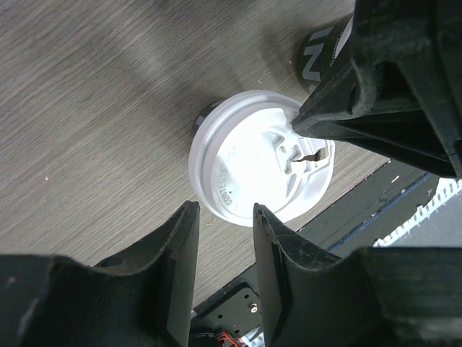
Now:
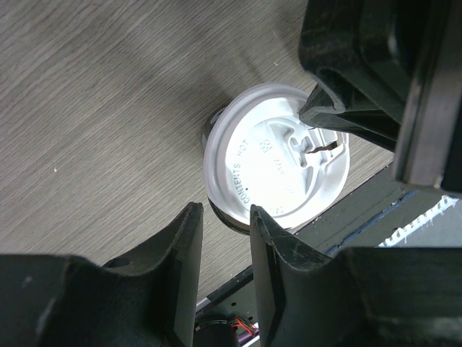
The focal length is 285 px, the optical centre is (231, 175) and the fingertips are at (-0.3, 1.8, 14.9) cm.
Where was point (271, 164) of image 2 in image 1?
[259, 170]
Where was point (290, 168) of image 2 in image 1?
[275, 174]
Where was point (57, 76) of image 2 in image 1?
[54, 88]
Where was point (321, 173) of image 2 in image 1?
[303, 181]
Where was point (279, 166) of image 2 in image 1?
[265, 172]
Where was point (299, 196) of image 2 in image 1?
[281, 198]
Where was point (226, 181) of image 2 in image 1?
[211, 185]
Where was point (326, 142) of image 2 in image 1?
[315, 150]
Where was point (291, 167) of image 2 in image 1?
[277, 173]
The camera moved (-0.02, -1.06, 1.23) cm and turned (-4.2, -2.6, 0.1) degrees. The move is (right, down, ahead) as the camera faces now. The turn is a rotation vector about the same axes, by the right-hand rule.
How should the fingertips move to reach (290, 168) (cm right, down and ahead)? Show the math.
Match in image 1: (275, 174)
Lens distortion: small
With the camera's turn undone = (275, 174) rotated by (4.2, 2.6, -0.1) degrees = (288, 153)
Shift in y = 153 − 168 = -15 px
Pixels from centre = 153 − 175 = -22 px
Depth = (focal length × move down − pixels from centre × move ahead) ÷ shift = (285 × (-1.06) − (-22) × 1.23) ÷ (-15) = (-302.1 − (-27.06)) ÷ (-15) = -275.04 ÷ (-15) = 18.3 cm
Right of the camera = (x − centre x) × depth ÷ focal length = (290 − 231) × 18.3 ÷ 285 = 3.8 cm
Down from the camera = (y − centre y) × depth ÷ focal length = (168 − 175) × 18.3 ÷ 285 = -0.4 cm
From the fingertips = (right, down, depth) − fingertips = (3.8, -0.4, 18.3) − (-0.3, 1.8, 14.9) = (4.1, -2.2, 3.4) cm
Would closing now pinch that exact spot? no
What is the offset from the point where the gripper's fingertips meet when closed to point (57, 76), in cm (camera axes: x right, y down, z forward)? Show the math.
Match in image 1: (54, 88)
Lens distortion: small
With the camera's turn undone = (54, 88) rotated by (4.2, 2.6, -0.1) degrees = (67, 68)
Shift in x = 67 − 57 = 10 px
Pixels from centre = 67 − 231 = -164 px
Depth = (focal length × move right − pixels from centre × move ahead) ÷ shift = (285 × (-0.02) − (-164) × 1.23) ÷ 10 = (-5.7 − (-201.72)) ÷ 10 = 196.02 ÷ 10 = 19.6 cm
Right of the camera ≈ -12.2 cm
Down from the camera ≈ -6.8 cm
From the fingertips = (right, down, depth) − fingertips = (-12.2, -6.8, 19.6) − (-0.3, 1.8, 14.9) = (-11.9, -8.6, 4.7) cm
Would closing now pinch that exact spot? no
